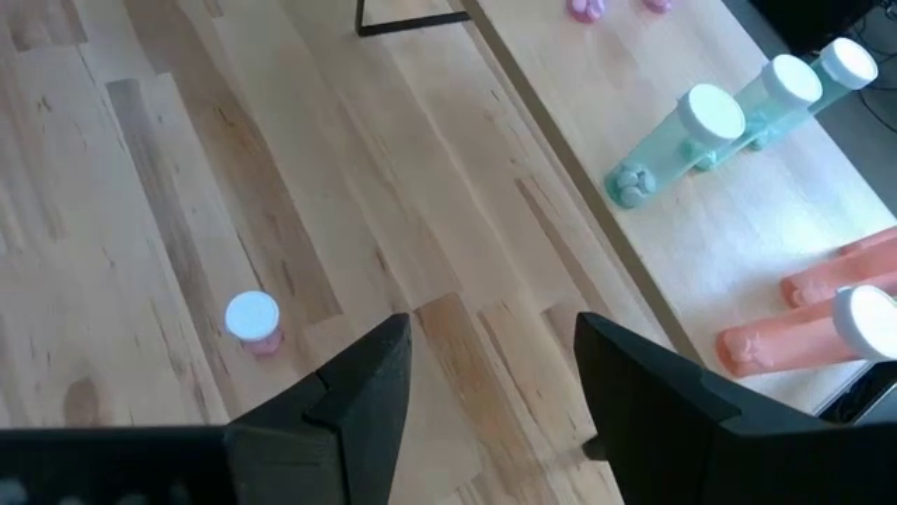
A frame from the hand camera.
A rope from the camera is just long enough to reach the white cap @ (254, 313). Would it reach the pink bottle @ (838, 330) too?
Yes.
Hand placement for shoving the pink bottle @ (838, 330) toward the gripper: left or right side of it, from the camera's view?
Right.
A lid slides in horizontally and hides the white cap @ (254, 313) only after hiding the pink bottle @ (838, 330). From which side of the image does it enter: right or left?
Right.
